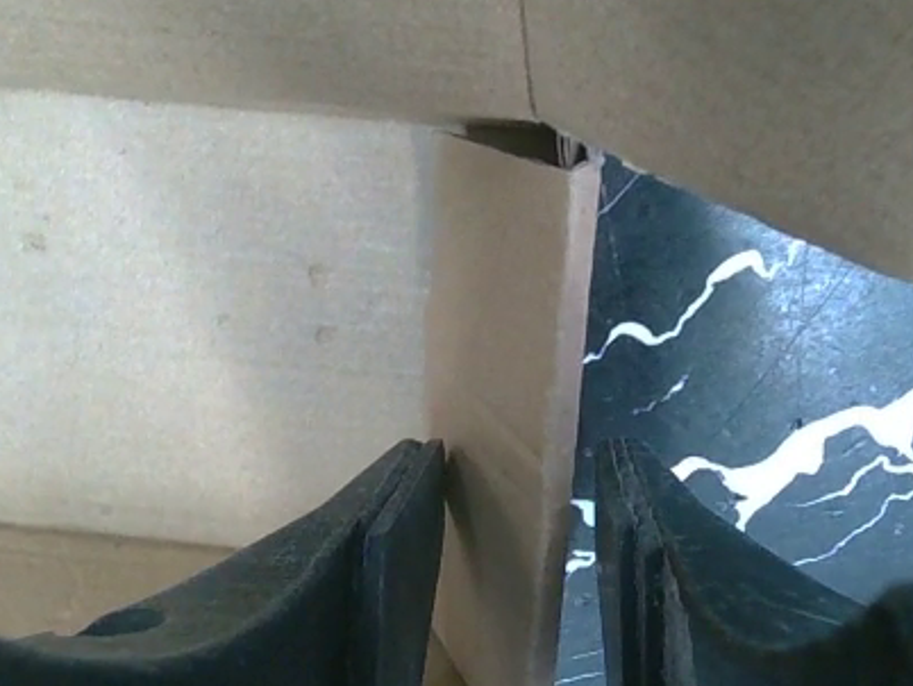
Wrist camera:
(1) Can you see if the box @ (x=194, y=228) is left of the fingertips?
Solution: yes
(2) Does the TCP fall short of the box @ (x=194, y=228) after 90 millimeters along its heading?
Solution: no
